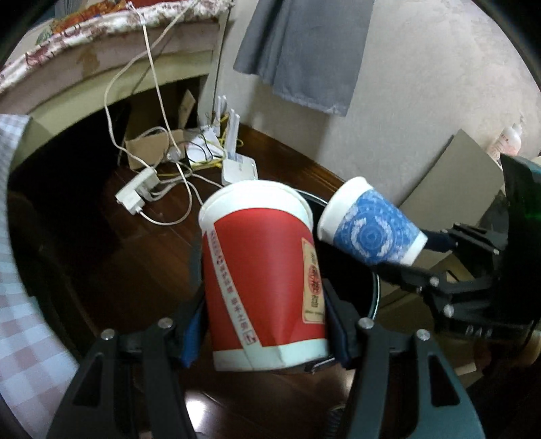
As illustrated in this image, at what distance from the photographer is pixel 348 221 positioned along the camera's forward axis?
15.9cm

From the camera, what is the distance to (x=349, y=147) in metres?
0.56

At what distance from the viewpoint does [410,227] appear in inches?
5.43

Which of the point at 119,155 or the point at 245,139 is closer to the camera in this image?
the point at 119,155

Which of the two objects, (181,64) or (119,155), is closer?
(181,64)

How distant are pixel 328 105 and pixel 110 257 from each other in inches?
23.81

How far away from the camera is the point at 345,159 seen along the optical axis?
1.935 feet

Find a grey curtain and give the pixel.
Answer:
(304, 50)

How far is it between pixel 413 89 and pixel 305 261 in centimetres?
56.0

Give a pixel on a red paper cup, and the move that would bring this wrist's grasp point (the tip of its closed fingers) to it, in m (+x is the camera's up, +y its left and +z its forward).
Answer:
(260, 274), offset (0.017, 0.001, -0.049)

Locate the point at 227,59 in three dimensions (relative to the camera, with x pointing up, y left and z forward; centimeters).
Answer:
(61.6, 13.6, 54.7)

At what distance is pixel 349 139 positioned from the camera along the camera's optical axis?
53.7cm

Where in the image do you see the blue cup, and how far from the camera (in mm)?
(372, 232), 146 mm

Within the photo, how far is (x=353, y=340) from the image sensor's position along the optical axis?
0.217 ft

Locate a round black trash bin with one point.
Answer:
[372,287]

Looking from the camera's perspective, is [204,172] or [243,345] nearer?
[243,345]

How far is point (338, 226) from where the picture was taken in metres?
0.17

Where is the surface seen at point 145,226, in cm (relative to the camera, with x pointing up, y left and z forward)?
(1.0, 31.3, 47.8)

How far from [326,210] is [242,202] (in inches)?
3.78

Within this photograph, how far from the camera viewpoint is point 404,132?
41.8cm

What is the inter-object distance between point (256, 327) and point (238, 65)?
53.8 cm
